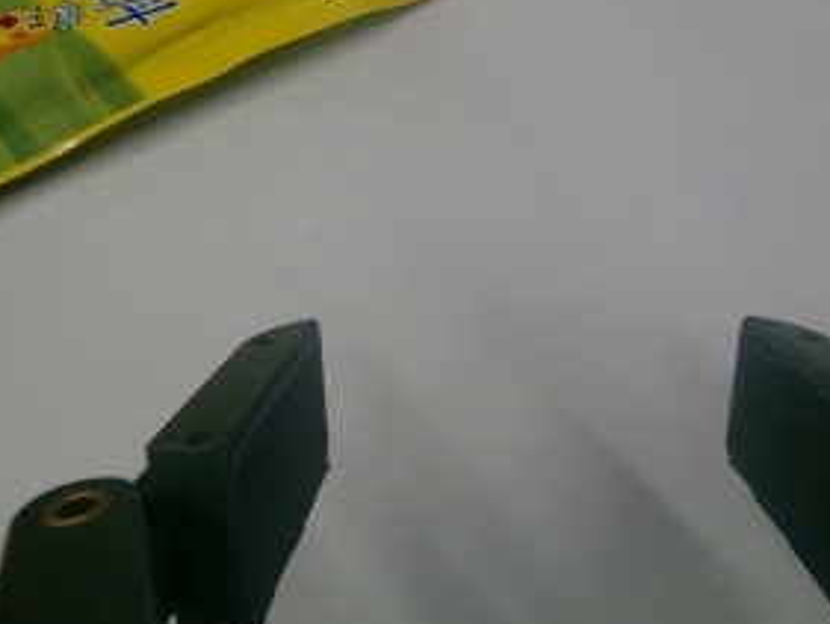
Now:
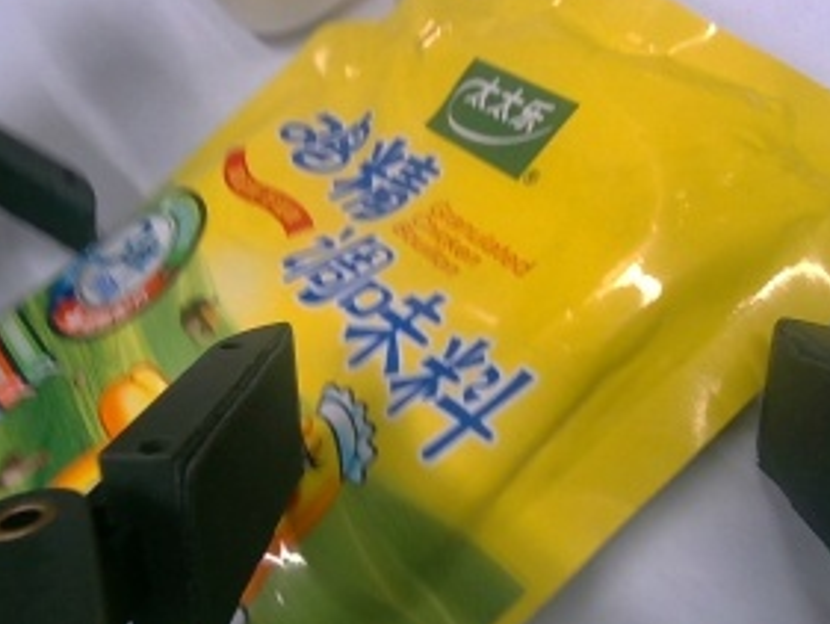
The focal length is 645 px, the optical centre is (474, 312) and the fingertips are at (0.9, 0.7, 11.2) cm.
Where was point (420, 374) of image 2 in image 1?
[119, 1]
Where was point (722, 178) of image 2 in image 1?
out of view
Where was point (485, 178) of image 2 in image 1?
out of view
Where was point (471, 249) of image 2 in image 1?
out of view
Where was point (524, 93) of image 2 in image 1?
out of view
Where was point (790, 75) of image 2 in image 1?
out of view
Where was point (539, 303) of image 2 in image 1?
out of view
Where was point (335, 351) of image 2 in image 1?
out of view
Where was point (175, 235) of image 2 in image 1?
out of view
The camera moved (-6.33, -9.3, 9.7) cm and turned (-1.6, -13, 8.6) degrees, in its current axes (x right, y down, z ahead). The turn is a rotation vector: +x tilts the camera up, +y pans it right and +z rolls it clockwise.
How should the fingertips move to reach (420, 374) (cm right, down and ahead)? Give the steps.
In image 1: (119, 1)
Lens distortion: small
Without the rotation = (119, 1) rotated by (1.6, 13, -8.6) degrees = (249, 52)
Parallax in y = 52 - 374 = -322 px
Pixels from centre = 52 - 312 = -260 px
Depth = (focal length * move down - pixels from centre * move ahead) / parallax = (645 * (-9.3) - (-260) * 9.7) / (-322) = (-5998.5 - (-2522)) / (-322) = -3476.5 / (-322) = 10.8 cm
Right of the camera = (x - centre x) * depth / focal length = (420 - 474) * 10.8 / 645 = -0.9 cm
Down from the camera = (y - centre y) * depth / focal length = (374 - 312) * 10.8 / 645 = 1.0 cm
From the fingertips = (right, down, depth) - fingertips = (-0.9, 1.0, 10.8) - (0.9, 0.7, 11.2) = (-1.8, 0.3, -0.4) cm
Is that point where the fingertips would close? yes
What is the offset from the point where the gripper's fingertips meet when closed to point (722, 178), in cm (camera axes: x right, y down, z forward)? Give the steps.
In image 1: out of view, so can't triangulate
Depth by eye: about 11.1 cm
Right of the camera = (x - centre x) * depth / focal length = (722 - 474) * 11.1 / 645 = 4.3 cm
Down from the camera = (y - centre y) * depth / focal length = (178 - 312) * 11.1 / 645 = -2.3 cm
From the fingertips = (right, down, depth) - fingertips = (4.3, -2.3, 11.1) - (0.9, 0.7, 11.2) = (3.4, -3.0, -0.1) cm
Is that point where the fingertips would close? no
